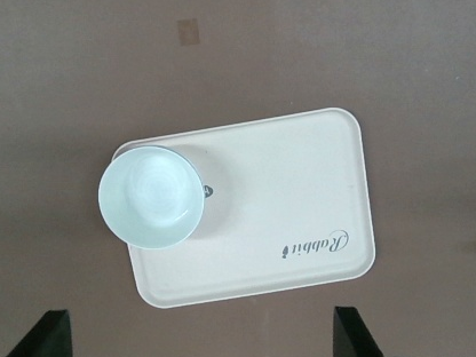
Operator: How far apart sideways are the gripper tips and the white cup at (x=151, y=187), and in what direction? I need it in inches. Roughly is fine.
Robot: From here, 3 in left.
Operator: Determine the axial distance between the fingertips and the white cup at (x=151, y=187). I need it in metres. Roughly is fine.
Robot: Estimated 0.37 m.
